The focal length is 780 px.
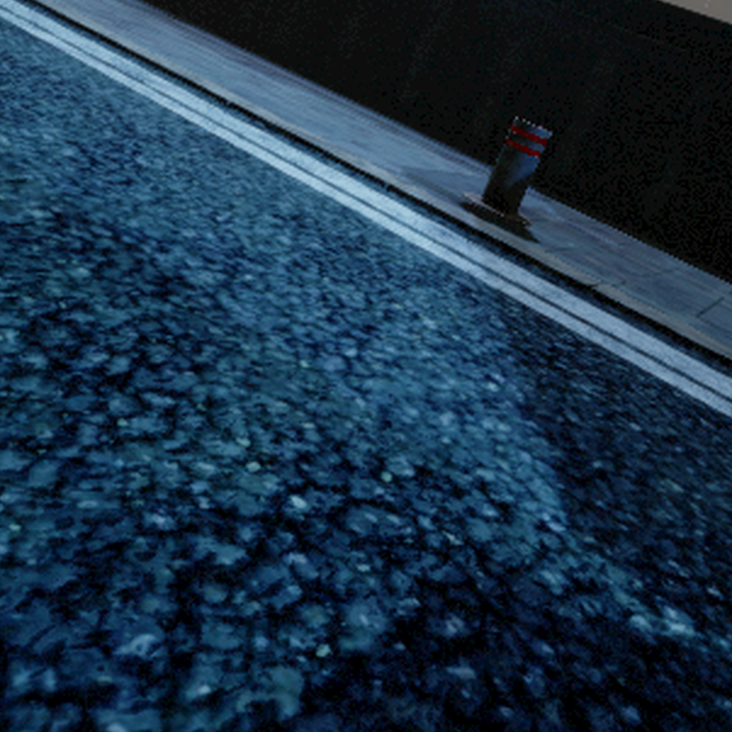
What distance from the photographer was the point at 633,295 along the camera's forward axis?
4.01 metres

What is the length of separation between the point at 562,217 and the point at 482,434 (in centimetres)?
436

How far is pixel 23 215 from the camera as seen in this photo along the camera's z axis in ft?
6.45

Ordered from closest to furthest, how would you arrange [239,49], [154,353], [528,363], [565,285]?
[154,353] < [528,363] < [565,285] < [239,49]

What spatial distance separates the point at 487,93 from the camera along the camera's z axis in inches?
281

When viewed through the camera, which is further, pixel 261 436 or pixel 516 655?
pixel 261 436

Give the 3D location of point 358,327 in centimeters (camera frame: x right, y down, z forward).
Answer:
(-1, -12, 213)

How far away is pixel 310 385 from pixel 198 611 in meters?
0.71

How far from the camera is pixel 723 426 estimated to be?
2539 millimetres

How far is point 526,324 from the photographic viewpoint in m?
2.75

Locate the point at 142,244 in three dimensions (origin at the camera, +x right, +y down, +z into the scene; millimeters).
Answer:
(-577, -330, 2083)

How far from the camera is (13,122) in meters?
2.63

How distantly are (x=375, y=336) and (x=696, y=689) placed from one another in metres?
1.12

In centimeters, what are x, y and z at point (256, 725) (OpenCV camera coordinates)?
(-11, 38, 96)

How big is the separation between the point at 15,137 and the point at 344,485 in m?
1.77

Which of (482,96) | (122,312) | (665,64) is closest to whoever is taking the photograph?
(122,312)

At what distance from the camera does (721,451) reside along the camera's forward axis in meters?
2.32

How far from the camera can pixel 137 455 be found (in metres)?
1.30

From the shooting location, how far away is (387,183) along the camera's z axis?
13.7 ft

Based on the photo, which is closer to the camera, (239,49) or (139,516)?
(139,516)

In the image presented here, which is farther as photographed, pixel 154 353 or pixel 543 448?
pixel 543 448

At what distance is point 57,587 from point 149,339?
694mm

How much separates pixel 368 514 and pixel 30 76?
9.30 feet
